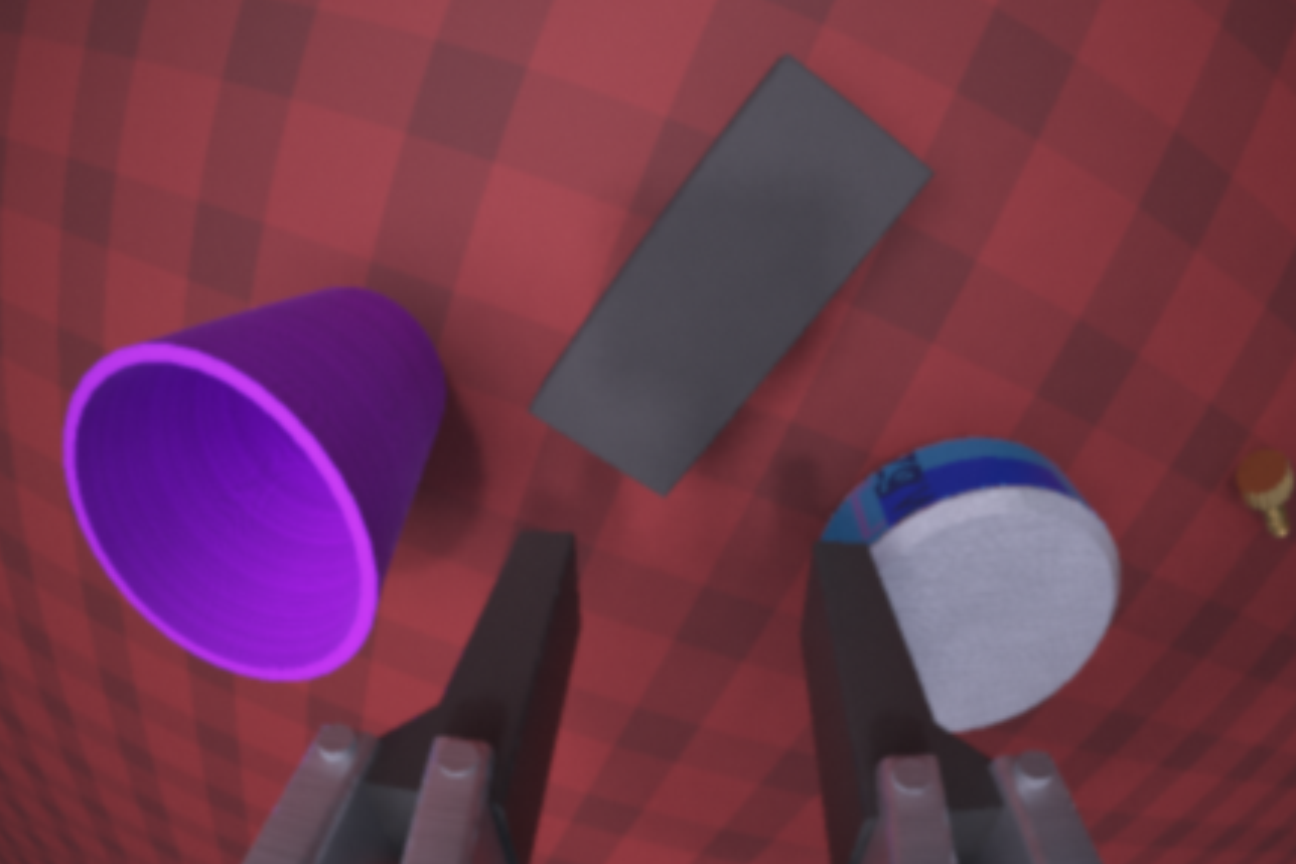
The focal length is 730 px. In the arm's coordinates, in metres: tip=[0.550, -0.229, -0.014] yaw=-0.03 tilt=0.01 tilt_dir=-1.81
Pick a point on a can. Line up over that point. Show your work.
Can: pixel (986, 572)
Spot straight below the gripper: (697, 448)
Offset right in the image ≈ 0.072 m
Offset up in the image ≈ -0.024 m
Image right, in the arm's axes = (cos(yaw), sin(yaw)) = (cos(-0.03), sin(-0.03)) = (1.000, -0.030)
Image up, in the arm's axes = (-sin(yaw), cos(yaw)) = (0.030, 1.000)
Move = offset right × image right + offset up × image up = 0.072 × (1.000, -0.030) + (-0.024) × (0.030, 1.000) = (0.071, -0.026) m
Goal = tip + move = (0.550, -0.229) + (0.071, -0.026) = (0.621, -0.255) m
Length of the move = √(0.071² + (-0.026)²) = 0.076 m
Already lined up (within 0.02 m)? 0.076 ≥ 0.02, so no
